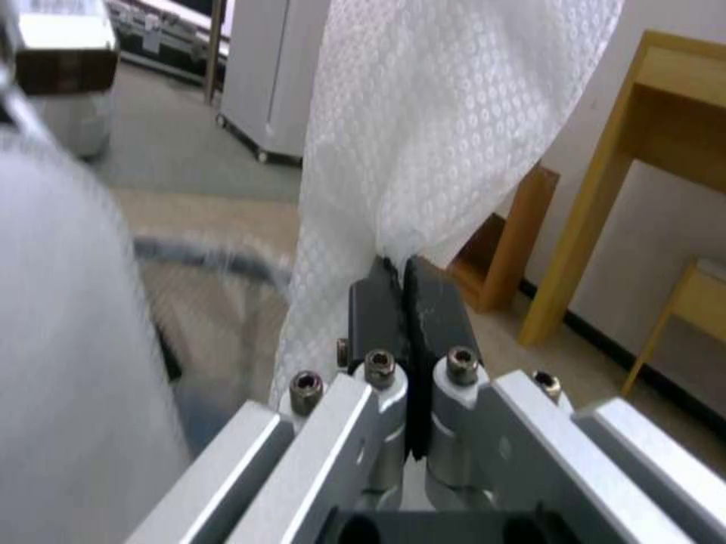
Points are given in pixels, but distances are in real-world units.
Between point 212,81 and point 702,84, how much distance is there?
271.3 centimetres

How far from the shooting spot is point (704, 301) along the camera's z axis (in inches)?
45.09

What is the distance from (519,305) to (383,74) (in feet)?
5.382

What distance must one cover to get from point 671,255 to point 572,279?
0.385 meters

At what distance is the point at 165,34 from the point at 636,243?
3.115 meters

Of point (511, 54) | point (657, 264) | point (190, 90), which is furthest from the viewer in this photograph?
point (190, 90)

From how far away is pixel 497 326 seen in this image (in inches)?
53.48

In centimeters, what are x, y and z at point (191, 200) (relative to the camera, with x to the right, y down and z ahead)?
(-58.4, -18.9, 124.0)

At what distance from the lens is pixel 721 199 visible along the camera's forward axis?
4.346ft

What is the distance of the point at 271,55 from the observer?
6.011ft

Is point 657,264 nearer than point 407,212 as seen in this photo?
No

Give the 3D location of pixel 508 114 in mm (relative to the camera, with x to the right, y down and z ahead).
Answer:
(50, -42, 128)

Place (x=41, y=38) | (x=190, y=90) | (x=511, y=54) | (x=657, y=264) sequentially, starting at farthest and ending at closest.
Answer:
(x=190, y=90), (x=657, y=264), (x=41, y=38), (x=511, y=54)

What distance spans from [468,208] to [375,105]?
43 millimetres

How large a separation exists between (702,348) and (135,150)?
2181mm

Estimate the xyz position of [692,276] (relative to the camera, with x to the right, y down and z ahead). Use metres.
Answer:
(1.044, 0.003, 1.162)

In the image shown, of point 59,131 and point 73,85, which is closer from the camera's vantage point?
point 73,85

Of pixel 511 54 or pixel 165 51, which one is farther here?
pixel 165 51

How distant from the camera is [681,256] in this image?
1398mm

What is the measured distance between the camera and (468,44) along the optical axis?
12.4cm

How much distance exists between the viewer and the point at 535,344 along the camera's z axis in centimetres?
135.3

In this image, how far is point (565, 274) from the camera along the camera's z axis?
4.316 ft

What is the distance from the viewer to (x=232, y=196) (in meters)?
1.398
